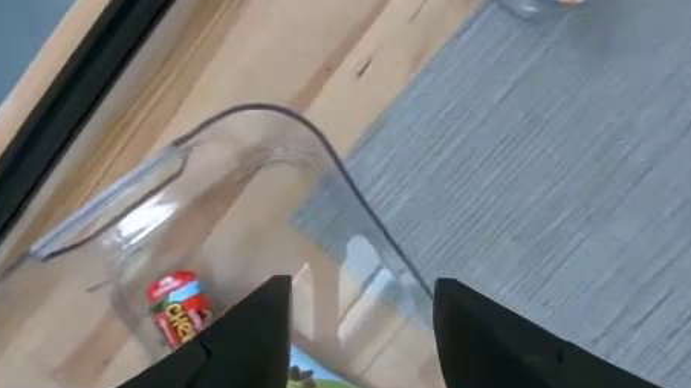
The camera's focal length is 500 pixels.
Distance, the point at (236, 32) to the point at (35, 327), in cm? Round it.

21 cm

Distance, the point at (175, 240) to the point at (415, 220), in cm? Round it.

14 cm

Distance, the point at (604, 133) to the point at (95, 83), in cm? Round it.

29 cm

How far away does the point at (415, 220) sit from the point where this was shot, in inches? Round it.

12 in

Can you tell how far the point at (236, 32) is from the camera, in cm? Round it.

29 cm

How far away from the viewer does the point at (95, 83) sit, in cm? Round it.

27 cm

